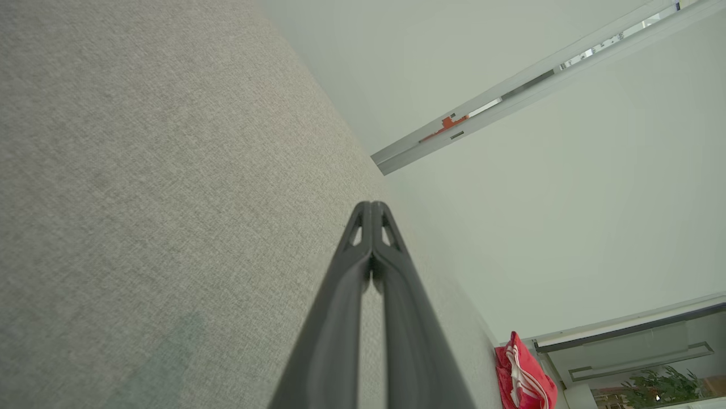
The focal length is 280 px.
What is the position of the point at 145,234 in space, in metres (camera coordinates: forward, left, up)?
(0.141, 0.114, -0.021)

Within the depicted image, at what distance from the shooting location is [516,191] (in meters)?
0.784

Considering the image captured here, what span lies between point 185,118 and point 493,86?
0.657m

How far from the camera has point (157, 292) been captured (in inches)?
5.35

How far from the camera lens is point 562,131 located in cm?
67.7

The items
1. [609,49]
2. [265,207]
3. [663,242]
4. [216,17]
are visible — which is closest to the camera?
[265,207]

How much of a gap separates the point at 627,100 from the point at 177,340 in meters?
0.905

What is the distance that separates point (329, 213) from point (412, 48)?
1.687ft

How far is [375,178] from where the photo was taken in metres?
0.417

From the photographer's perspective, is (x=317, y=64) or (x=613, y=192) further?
(x=613, y=192)

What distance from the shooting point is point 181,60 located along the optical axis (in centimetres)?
20.4

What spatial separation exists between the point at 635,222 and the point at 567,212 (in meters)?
0.209

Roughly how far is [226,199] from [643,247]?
3.877 feet

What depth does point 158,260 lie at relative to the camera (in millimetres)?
142

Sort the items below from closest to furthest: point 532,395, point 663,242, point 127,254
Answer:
1. point 127,254
2. point 532,395
3. point 663,242

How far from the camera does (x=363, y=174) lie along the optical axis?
386 millimetres

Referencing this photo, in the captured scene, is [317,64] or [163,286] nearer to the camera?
[163,286]

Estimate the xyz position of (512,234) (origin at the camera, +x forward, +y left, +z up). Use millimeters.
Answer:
(869, -473, -127)

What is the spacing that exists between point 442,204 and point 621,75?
1.686 feet

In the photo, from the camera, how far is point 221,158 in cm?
19.7

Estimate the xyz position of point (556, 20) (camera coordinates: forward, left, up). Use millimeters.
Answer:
(551, -399, 360)

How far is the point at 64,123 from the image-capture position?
0.129 m
